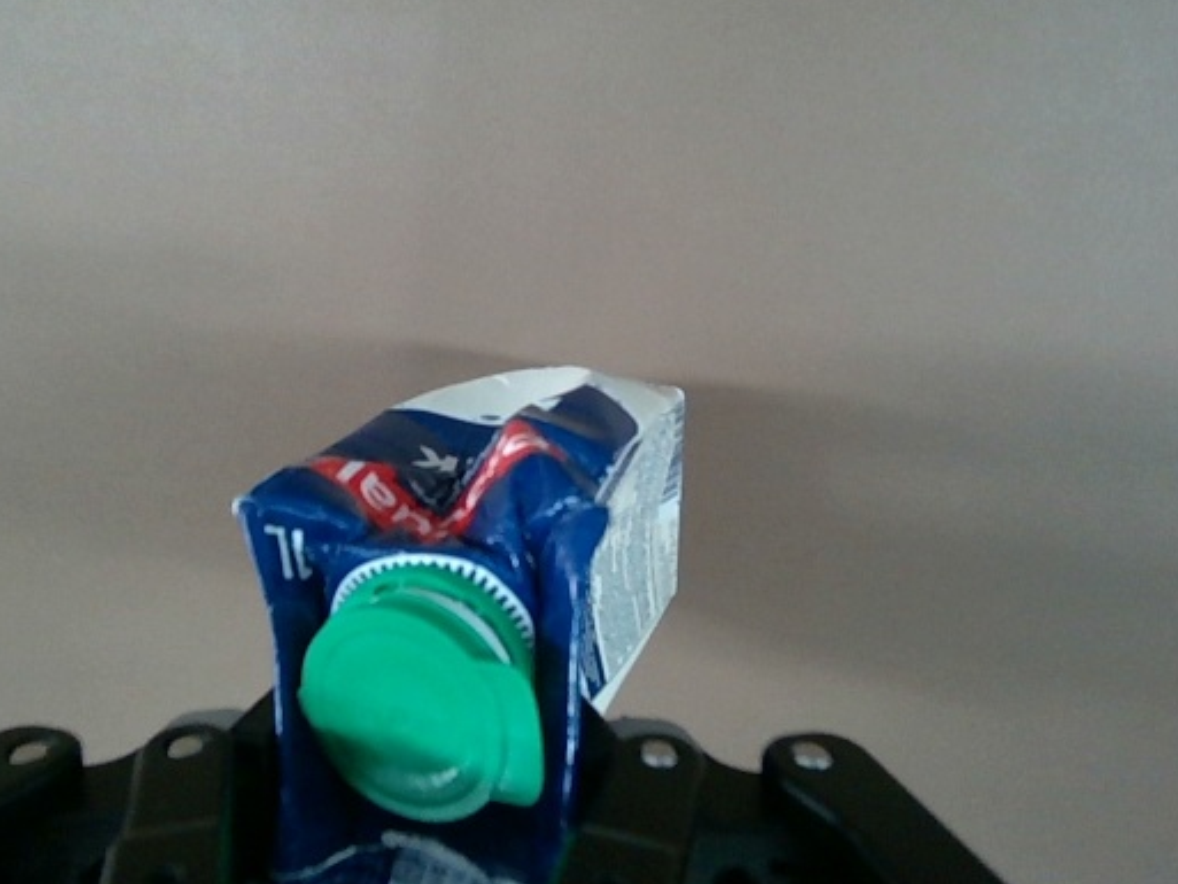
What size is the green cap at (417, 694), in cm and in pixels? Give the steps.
Physical span ≈ 3.3 cm
Edges: (404, 565), (431, 821)
Apparent span = √((431 − 404)² + (821 − 565)²) = 257 px
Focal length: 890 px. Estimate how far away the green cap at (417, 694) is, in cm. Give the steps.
Depth = focal length × physical span / apparent span = 890 × 3.3 / 257 = 11.4 cm
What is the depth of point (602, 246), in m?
0.33
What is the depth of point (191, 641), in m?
0.39
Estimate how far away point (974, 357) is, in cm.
31.0
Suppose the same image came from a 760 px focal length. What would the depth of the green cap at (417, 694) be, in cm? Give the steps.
Depth = focal length × physical span / apparent span = 760 × 3.3 / 257 = 9.8 cm
